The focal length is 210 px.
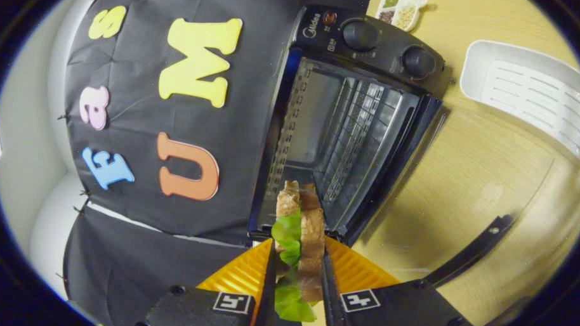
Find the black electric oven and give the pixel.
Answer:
(349, 115)

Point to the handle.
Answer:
[474, 250]

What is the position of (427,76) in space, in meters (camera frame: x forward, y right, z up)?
(0.169, 0.153, 0.107)

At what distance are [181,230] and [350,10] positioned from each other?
3.424 feet

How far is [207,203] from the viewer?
78.7cm

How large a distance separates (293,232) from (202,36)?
2.307 ft

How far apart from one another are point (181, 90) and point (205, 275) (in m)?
0.997

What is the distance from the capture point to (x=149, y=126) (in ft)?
2.190

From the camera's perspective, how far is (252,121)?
0.654 metres

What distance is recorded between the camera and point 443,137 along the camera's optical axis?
19.4 centimetres

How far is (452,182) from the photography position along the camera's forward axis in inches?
6.81

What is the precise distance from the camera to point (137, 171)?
2.396 ft

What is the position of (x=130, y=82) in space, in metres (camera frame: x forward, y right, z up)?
(0.576, -0.652, 0.363)

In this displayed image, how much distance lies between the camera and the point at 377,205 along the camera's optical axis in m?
0.277

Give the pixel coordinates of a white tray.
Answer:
[534, 96]

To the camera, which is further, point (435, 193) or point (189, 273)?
point (189, 273)

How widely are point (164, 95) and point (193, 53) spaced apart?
20.6 centimetres

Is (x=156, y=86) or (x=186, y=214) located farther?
(x=186, y=214)

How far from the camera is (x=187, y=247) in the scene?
842 mm

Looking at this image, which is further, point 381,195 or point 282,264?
point 381,195
